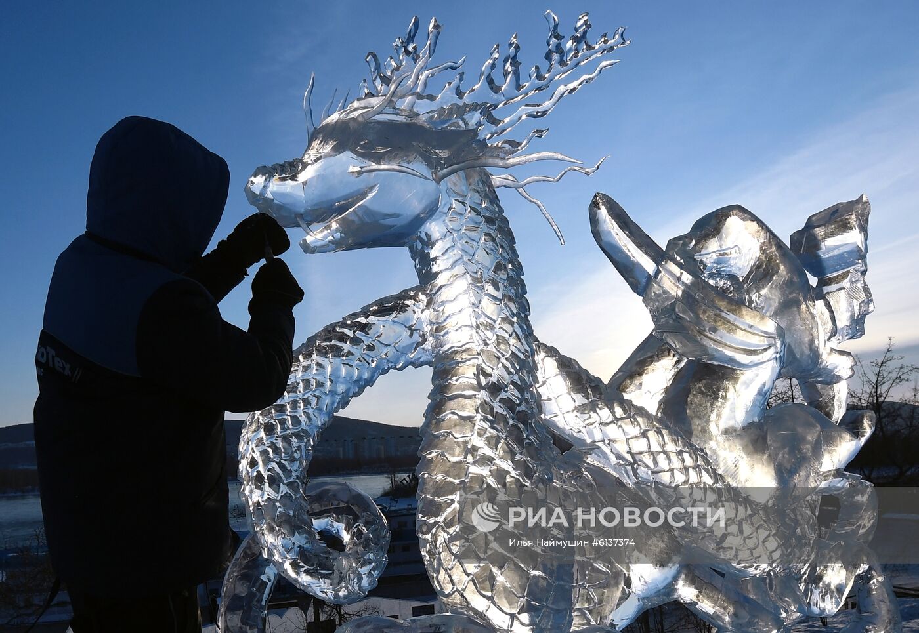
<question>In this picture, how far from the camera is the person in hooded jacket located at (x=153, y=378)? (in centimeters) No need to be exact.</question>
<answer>201 centimeters</answer>
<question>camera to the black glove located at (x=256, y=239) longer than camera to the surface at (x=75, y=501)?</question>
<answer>yes</answer>
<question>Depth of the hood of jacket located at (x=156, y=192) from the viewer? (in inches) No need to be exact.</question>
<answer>83 inches</answer>
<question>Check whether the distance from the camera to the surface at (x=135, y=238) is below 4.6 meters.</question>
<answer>yes</answer>
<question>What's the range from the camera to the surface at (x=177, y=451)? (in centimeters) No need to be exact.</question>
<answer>206 centimeters</answer>
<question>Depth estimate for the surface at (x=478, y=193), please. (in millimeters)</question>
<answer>3032 millimeters</answer>
